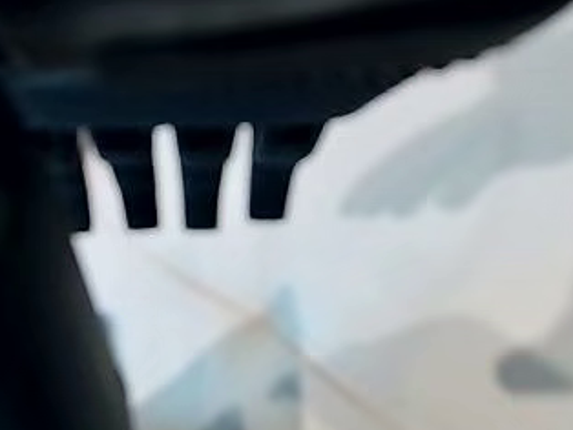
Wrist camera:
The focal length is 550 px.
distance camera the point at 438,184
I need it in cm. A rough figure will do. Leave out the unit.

30

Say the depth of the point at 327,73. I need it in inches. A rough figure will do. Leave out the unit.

3

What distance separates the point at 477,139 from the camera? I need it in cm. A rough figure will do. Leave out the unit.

29

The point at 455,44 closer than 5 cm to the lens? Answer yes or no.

no

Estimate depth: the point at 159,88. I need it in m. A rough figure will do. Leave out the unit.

0.06

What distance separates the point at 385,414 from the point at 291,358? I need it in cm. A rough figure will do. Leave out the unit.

6

